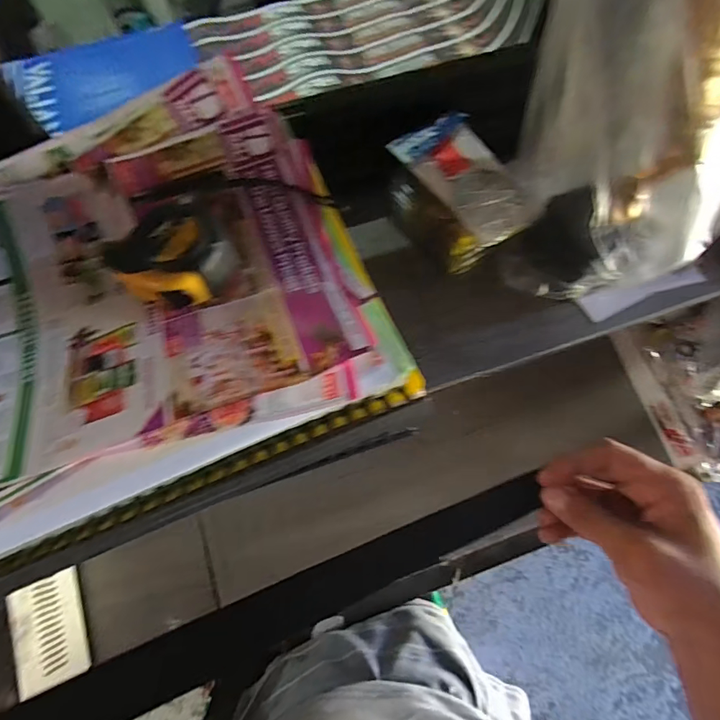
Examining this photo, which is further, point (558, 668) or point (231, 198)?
point (558, 668)

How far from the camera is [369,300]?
27.7 cm

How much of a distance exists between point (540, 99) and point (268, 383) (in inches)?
11.50

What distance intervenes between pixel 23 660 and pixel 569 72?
0.734 metres

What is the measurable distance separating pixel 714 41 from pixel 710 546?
0.908ft

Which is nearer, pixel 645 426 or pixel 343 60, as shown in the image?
pixel 343 60

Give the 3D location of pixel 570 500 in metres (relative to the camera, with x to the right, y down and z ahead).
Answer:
(0.142, 0.095, 0.296)

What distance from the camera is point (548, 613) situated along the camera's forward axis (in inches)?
50.55

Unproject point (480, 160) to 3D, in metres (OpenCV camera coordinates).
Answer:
(0.103, -0.171, 0.379)

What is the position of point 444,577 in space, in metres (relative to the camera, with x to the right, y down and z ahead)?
(0.118, 0.302, 0.607)

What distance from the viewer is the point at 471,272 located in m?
0.402

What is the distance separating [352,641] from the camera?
19.89 inches

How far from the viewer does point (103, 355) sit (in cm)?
27.2

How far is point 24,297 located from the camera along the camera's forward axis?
297 millimetres

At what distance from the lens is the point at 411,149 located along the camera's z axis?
1.232 feet

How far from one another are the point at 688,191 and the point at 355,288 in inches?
8.65

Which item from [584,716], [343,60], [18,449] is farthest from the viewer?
[584,716]

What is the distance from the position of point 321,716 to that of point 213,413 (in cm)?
27.9

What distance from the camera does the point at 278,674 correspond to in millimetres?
526

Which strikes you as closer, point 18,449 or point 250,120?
point 18,449

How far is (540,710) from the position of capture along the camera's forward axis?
123.2 centimetres

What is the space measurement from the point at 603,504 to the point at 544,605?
1198mm

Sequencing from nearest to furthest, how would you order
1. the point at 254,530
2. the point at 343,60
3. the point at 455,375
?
the point at 455,375
the point at 343,60
the point at 254,530
